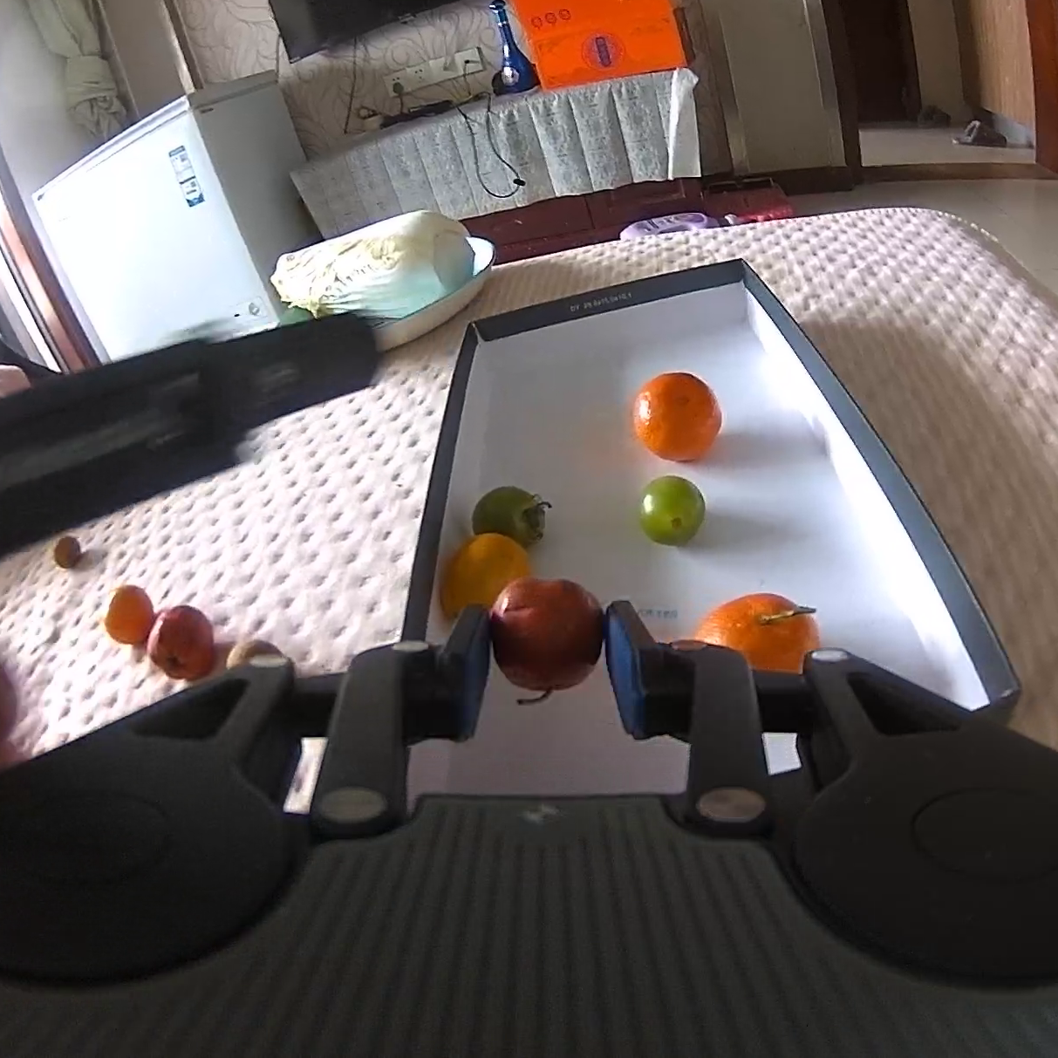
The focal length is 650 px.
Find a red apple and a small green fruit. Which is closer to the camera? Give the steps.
Red apple: at (547, 643), depth ≈ 12.0 cm
Small green fruit: at (672, 508), depth ≈ 24.3 cm
Depths: 12.0 < 24.3
Closer: red apple
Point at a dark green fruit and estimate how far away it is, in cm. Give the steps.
Position in the image: (507, 513)
Opposite edges: (474, 506), (545, 521)
Size in the image = √((545 - 474)² + (521 - 506)²) = 73 px
Real size ≈ 3.1 cm
Depth = focal length × real size / size in the image = 650 × 3.1 / 73 = 27.6 cm
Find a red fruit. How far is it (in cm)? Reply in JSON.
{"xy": [180, 640], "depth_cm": 25.5}
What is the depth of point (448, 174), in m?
1.745
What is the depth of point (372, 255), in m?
0.484
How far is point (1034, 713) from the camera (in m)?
0.147
